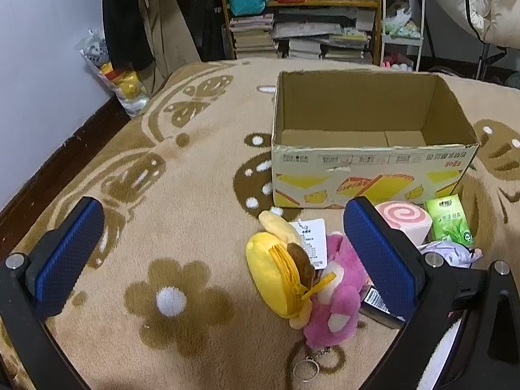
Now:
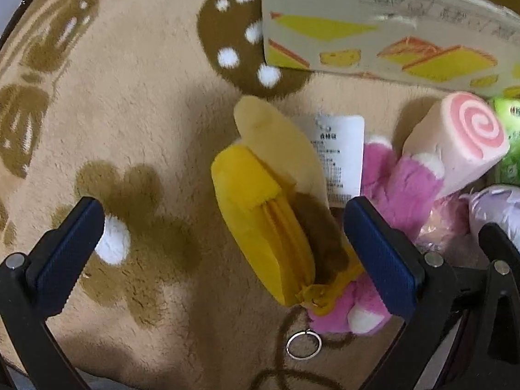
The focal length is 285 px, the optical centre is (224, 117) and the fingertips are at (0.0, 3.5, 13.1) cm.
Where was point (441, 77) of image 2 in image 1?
[382, 199]
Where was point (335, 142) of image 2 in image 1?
[310, 234]
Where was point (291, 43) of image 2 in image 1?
[288, 191]
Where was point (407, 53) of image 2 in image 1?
[352, 187]
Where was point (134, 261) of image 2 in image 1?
[188, 314]
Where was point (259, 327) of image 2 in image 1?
[272, 359]
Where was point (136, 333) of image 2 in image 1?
[180, 366]
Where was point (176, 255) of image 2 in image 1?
[218, 309]
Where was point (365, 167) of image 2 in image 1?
[329, 246]
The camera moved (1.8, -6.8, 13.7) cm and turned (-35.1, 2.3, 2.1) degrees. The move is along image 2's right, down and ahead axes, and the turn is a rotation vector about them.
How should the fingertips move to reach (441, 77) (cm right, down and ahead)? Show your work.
Match in image 1: (382, 199)
Lens distortion: too large to triangulate
Depth by eye: about 16.3 cm
Right of the camera: about 15.9 cm
Down from the camera: about -2.9 cm
Offset = (right, down, depth) - fingertips = (15.9, -2.9, 16.3) - (0.0, 3.5, 13.1) = (15.9, -6.4, 3.2) cm
Between the fingers? no
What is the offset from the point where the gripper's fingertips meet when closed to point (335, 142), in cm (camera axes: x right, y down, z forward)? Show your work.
Match in image 1: (310, 234)
Lens distortion: too large to triangulate
Depth by eye: about 13.6 cm
Right of the camera: about 5.6 cm
Down from the camera: about 1.3 cm
Offset = (right, down, depth) - fingertips = (5.6, 1.3, 13.6) - (0.0, 3.5, 13.1) = (5.6, -2.2, 0.5) cm
Between the fingers? no
